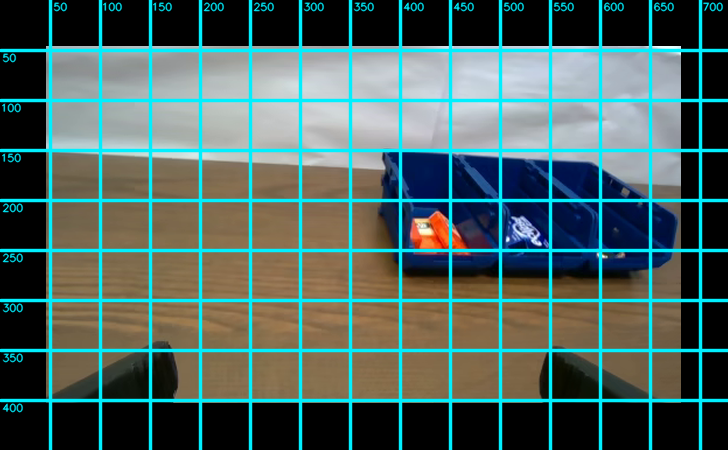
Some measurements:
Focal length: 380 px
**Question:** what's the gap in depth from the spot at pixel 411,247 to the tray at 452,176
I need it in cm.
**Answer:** 11.4 cm

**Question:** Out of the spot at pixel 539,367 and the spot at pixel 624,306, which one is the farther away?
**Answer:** the spot at pixel 624,306

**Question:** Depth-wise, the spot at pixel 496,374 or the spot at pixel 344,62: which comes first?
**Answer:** the spot at pixel 496,374

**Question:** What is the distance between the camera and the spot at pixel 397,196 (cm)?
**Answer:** 42.1 cm

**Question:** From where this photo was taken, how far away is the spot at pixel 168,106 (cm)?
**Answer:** 53.8 cm

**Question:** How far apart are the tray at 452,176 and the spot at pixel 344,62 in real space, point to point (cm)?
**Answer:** 22.2 cm

